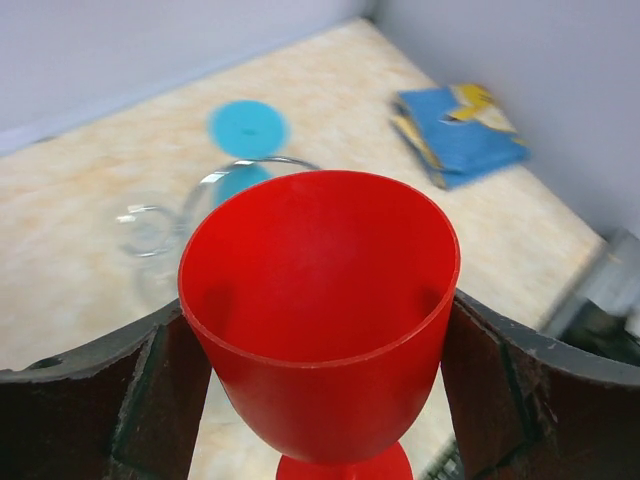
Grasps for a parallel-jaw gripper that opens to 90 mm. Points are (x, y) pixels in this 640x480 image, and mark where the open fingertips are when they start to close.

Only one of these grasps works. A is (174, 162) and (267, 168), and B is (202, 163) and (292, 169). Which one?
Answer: B

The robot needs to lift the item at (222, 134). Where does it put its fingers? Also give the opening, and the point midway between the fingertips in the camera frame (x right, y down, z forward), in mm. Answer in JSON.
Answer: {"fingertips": [[202, 142], [291, 153]], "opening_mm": 90, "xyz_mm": [-78, -94, 397]}

